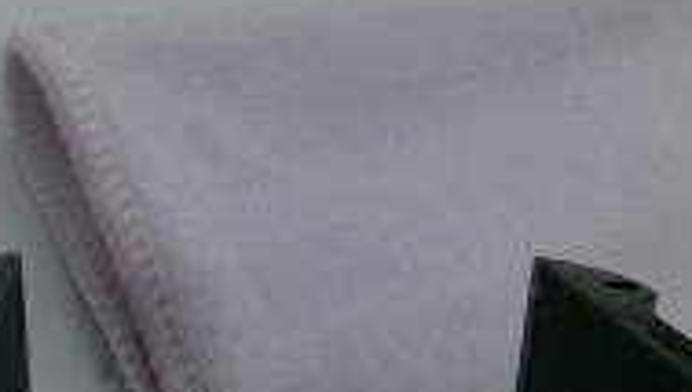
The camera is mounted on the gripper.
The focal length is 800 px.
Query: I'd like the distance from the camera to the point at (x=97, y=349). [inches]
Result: 4 in
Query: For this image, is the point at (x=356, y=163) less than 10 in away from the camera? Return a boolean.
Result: true
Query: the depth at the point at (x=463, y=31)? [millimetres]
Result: 175 mm
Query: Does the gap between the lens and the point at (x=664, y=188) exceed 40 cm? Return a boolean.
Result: false
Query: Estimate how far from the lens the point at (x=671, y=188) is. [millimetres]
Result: 180 mm
